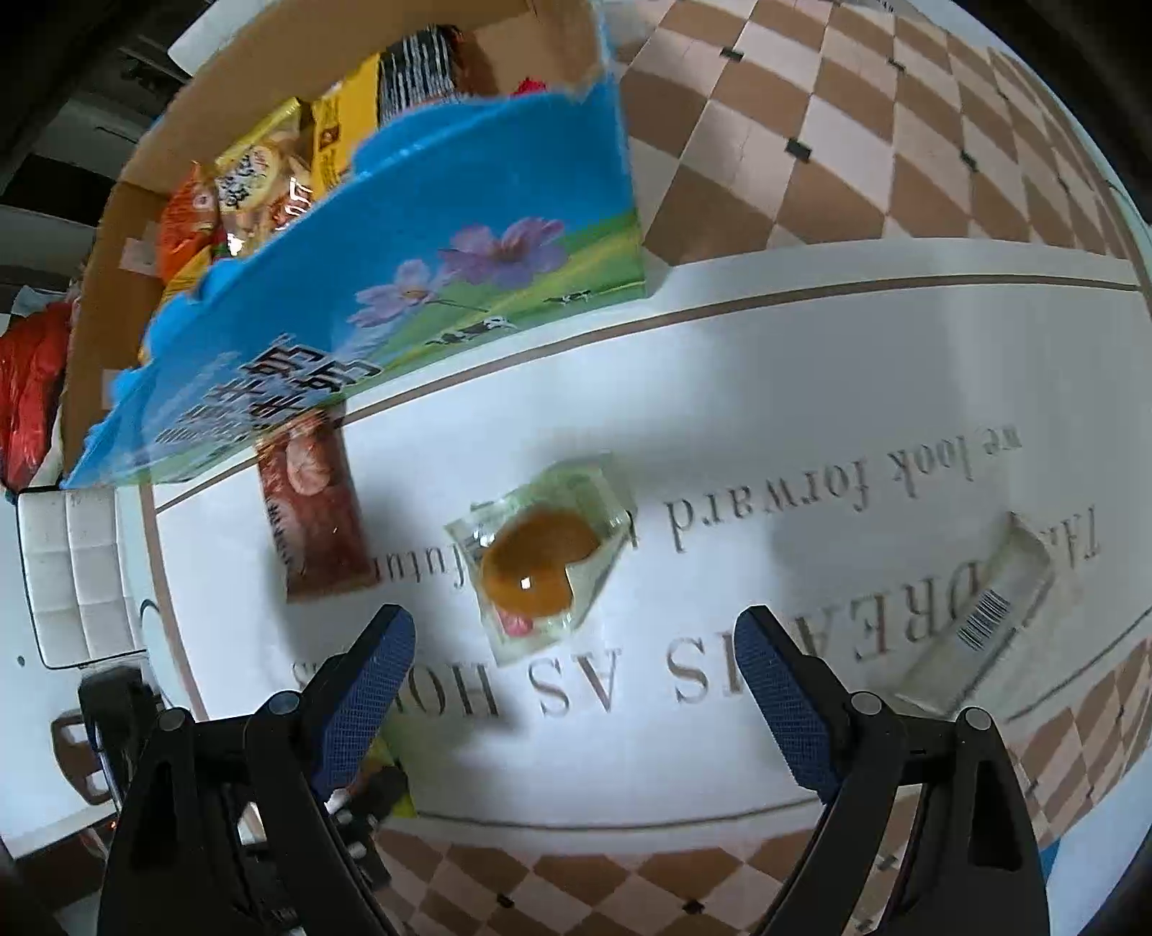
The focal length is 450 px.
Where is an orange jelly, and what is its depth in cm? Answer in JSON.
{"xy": [522, 567], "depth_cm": 14.8}
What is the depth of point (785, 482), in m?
0.15
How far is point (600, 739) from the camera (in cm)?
16.8
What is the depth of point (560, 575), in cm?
14.6
